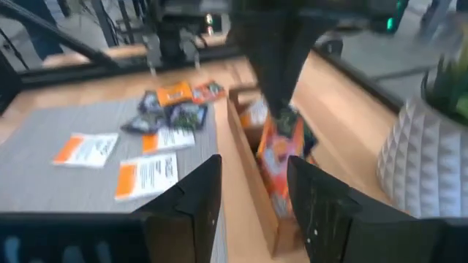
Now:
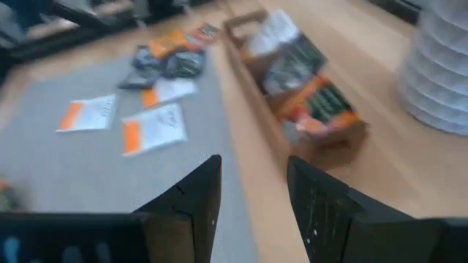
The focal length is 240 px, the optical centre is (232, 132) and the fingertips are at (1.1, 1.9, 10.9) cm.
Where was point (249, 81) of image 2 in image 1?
[246, 147]
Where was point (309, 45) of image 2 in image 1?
[305, 126]
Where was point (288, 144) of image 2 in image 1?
[277, 219]
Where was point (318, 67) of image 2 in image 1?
[310, 148]
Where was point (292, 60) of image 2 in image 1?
[287, 136]
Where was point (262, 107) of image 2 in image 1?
[255, 177]
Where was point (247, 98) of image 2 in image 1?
[242, 163]
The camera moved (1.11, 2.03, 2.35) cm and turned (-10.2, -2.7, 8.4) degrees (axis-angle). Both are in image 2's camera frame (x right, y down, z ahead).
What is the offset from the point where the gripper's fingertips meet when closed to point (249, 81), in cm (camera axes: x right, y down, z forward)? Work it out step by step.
Match in image 1: (246, 147)
Lens distortion: small
Without the rotation = (246, 147) rotated by (10.2, 2.7, -8.4) degrees = (256, 101)
Disparity in y = 101 - 81 = 20 px
Pixels from centre = 101 - 132 = -31 px
Depth = (focal length * move down - pixels from centre * move ahead) / disparity = (240 * 2.03 - (-31) * 2.35) / 20 = (487.2 - (-72.85)) / 20 = 560.05 / 20 = 28.0 cm
Right of the camera = (x - centre x) * depth / focal length = (249 - 232) * 28.0 / 240 = 2.0 cm
Down from the camera = (y - centre y) * depth / focal length = (81 - 132) * 28.0 / 240 = -6.0 cm
Offset = (right, down, depth) - fingertips = (2.0, -6.0, 28.0) - (1.1, 1.9, 10.9) = (0.9, -7.9, 17.1) cm
Between the fingers? no
